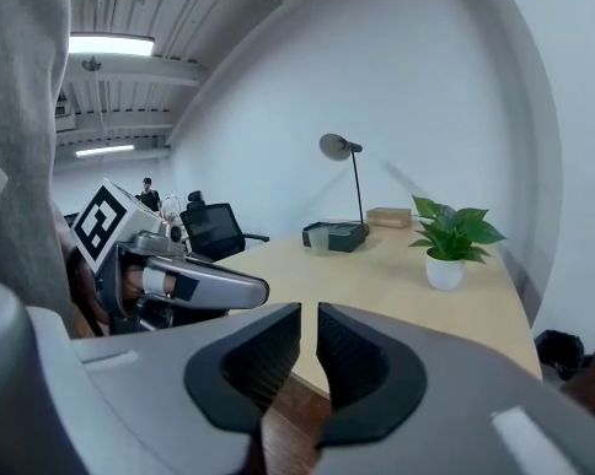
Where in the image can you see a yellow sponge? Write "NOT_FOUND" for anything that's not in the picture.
NOT_FOUND
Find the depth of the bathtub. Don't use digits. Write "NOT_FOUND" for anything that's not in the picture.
NOT_FOUND
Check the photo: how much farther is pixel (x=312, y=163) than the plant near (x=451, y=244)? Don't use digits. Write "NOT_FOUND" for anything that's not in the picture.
Ninety-three centimetres.
